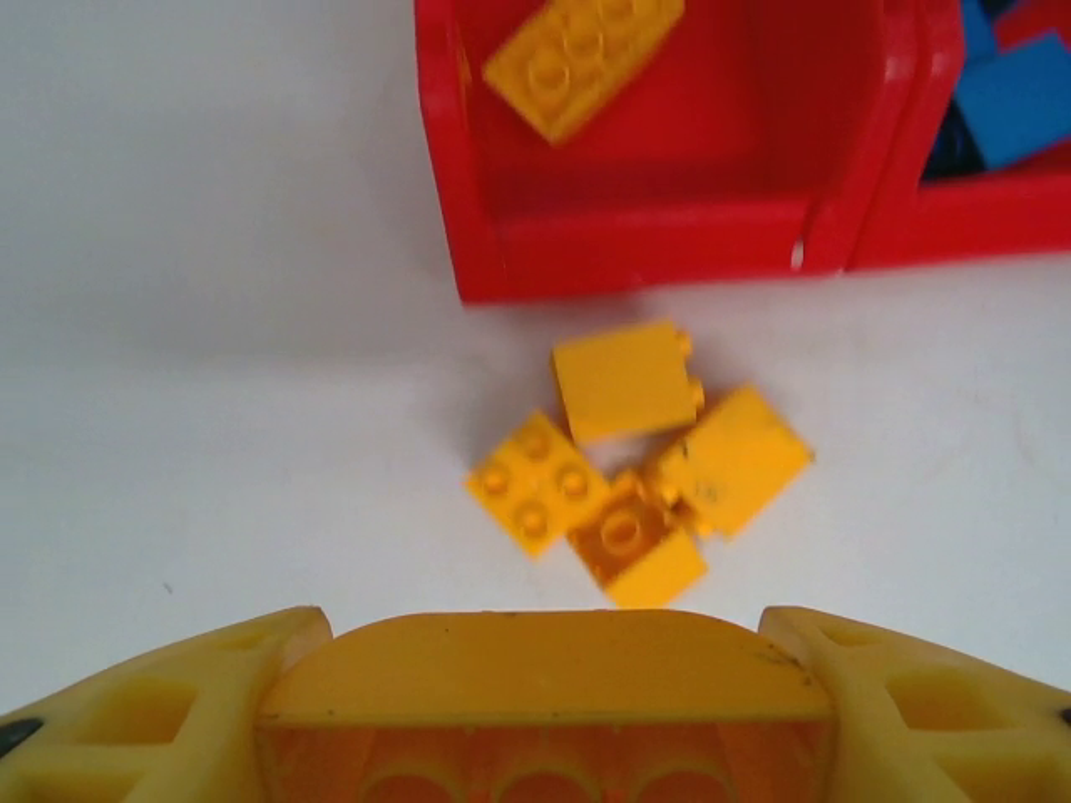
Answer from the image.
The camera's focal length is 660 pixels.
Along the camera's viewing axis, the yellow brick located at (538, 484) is 19 cm out.
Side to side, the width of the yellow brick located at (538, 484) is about 3 cm.
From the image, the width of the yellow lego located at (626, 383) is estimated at 4 cm.
